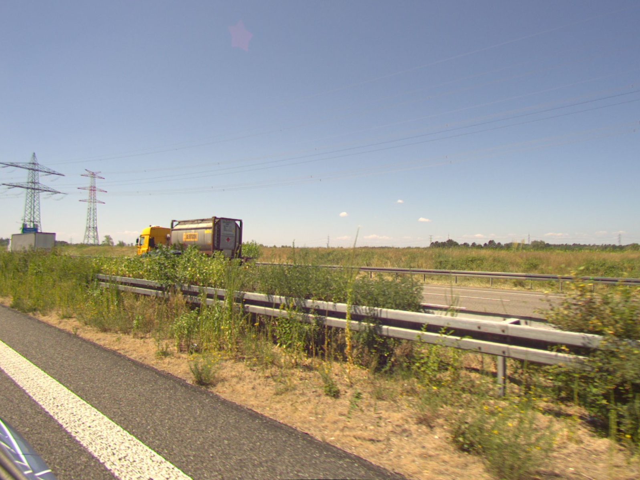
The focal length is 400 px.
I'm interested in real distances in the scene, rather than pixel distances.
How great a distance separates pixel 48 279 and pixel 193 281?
6945 millimetres

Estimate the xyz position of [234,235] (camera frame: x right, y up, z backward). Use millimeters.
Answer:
(-5869, 293, -27420)

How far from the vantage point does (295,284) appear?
6.26 m

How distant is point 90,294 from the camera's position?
10175mm

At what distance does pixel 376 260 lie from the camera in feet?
100

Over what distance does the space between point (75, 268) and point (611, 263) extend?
78.5 feet

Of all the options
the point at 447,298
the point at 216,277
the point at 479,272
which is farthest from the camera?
the point at 479,272

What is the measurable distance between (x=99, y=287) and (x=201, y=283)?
3755 millimetres

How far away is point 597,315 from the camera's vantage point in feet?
11.9

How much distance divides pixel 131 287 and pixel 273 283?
4.21 m

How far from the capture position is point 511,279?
20.5 metres

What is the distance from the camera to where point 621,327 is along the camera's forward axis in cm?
307

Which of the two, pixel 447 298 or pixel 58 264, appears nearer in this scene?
pixel 447 298

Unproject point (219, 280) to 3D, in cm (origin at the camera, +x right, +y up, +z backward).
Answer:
(-183, -72, -735)

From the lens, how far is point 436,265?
27.0 m

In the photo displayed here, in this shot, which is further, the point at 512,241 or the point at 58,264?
the point at 512,241

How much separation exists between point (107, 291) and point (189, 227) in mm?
21596

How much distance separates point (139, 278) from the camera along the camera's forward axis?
9.00 meters

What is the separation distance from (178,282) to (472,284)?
19965mm

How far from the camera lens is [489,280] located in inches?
917

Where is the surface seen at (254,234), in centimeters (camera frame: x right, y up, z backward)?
(-472, 38, -2886)

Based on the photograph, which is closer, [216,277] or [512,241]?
[216,277]

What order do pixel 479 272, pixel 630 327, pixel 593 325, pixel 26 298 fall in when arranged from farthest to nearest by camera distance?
pixel 479 272 > pixel 26 298 > pixel 593 325 > pixel 630 327
